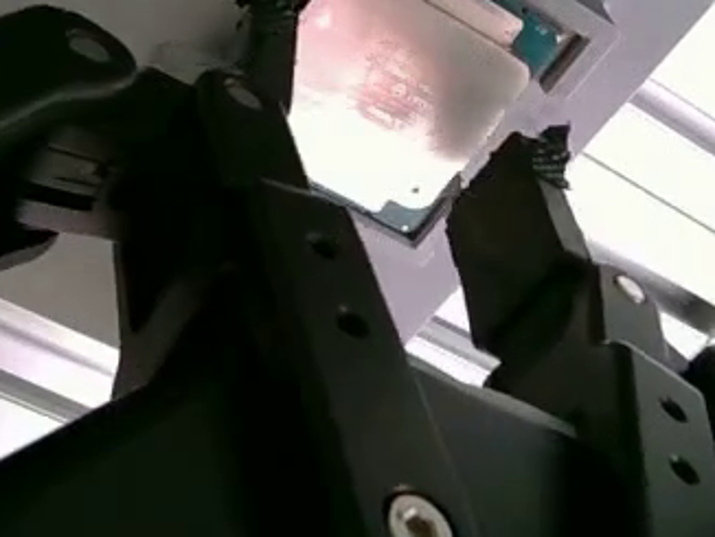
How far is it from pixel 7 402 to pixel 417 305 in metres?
0.119

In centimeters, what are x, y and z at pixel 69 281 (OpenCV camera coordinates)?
(-6.9, 0.3, 20.9)

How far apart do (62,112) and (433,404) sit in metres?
0.052

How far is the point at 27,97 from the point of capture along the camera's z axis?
0.092 m

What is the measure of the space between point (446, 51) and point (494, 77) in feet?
0.034

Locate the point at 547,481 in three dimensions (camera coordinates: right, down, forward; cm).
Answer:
(1.8, 2.0, 8.6)

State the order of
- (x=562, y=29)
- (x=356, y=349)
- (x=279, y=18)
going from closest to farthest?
(x=356, y=349) < (x=279, y=18) < (x=562, y=29)

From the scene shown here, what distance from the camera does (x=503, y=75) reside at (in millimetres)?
159

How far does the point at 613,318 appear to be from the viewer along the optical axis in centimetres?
11.3

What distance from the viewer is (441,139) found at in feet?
0.547

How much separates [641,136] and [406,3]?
7.0 cm

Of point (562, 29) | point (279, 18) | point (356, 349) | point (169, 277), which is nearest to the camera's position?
point (356, 349)

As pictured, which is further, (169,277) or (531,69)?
(531,69)

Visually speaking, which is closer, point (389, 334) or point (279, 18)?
point (389, 334)

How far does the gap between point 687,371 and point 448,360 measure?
0.396 ft

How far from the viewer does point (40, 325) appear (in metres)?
0.227

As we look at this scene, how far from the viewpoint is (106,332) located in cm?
21.9

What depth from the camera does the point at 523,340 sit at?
5.04 inches

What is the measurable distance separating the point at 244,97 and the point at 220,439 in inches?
2.03

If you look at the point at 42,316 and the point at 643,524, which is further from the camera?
the point at 42,316

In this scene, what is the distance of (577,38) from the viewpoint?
0.158 m

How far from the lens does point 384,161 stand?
0.559 feet

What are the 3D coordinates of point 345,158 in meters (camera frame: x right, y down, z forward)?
(-0.002, -0.022, 0.170)
